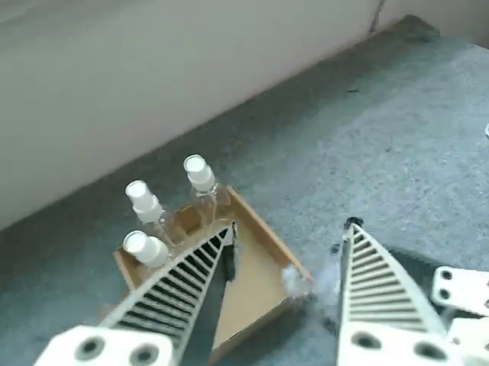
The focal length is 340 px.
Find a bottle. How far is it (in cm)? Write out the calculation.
Pixel: (209, 194)
Edge pixels: (190, 194), (221, 184)
Size in the image = √((221 - 190)² + (194 - 184)²) = 33 px
Actual size ≈ 3.4 cm
Distance from the camera = focal length · actual size / size in the image = 340 · 3.4 / 33 = 35.0 cm
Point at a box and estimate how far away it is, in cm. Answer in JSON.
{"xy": [255, 297], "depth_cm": 36.6}
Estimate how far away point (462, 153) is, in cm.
45.3
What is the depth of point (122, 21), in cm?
40.2
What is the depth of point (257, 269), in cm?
38.6
